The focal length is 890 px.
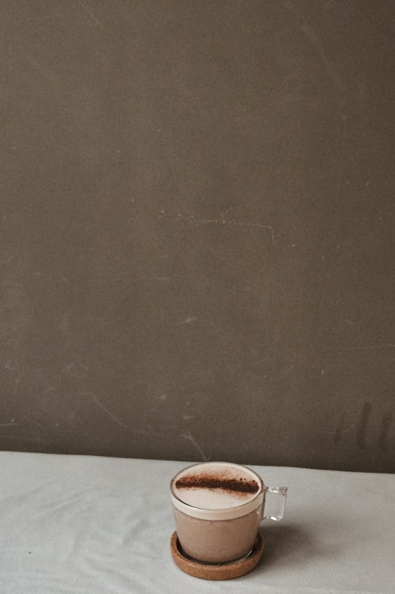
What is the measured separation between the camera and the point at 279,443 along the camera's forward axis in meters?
1.52

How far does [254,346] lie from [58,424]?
379 mm

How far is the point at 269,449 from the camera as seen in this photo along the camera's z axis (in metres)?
1.52

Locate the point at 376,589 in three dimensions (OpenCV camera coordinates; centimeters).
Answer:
(24, 39, 117)

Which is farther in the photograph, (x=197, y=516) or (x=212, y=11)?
(x=212, y=11)

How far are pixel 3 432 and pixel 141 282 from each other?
0.38 m

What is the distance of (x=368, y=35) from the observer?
4.52 ft

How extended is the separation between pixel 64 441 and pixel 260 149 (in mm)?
608

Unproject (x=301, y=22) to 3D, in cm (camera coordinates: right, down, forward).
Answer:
(15, -40, 139)

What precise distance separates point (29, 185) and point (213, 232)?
31cm

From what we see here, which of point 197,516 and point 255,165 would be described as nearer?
point 197,516

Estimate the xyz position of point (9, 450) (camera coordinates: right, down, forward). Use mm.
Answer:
(-343, 278, 1591)

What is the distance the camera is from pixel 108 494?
4.58 feet

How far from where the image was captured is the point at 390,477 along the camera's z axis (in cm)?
145

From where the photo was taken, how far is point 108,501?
138cm

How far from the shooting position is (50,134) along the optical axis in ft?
4.78

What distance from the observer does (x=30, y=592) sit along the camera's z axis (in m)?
1.15

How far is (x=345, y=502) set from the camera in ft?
4.51

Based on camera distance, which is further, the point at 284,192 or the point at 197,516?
the point at 284,192

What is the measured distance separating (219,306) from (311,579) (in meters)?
0.49

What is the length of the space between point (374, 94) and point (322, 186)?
15cm
